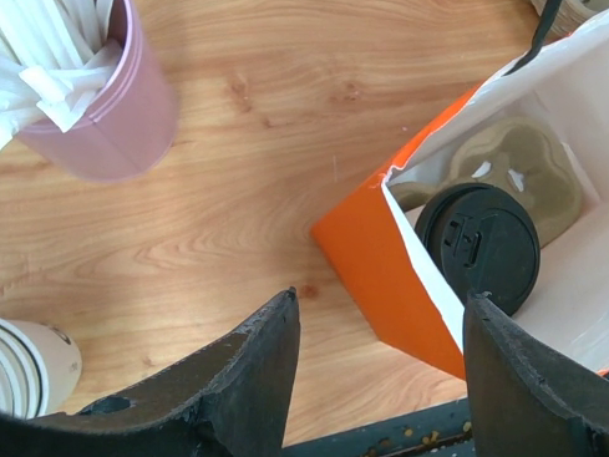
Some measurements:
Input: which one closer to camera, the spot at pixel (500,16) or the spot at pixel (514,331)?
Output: the spot at pixel (514,331)
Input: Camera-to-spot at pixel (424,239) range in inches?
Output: 12 inches
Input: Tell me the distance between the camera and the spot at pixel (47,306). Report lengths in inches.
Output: 17 inches
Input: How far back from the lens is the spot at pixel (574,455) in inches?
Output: 2 inches
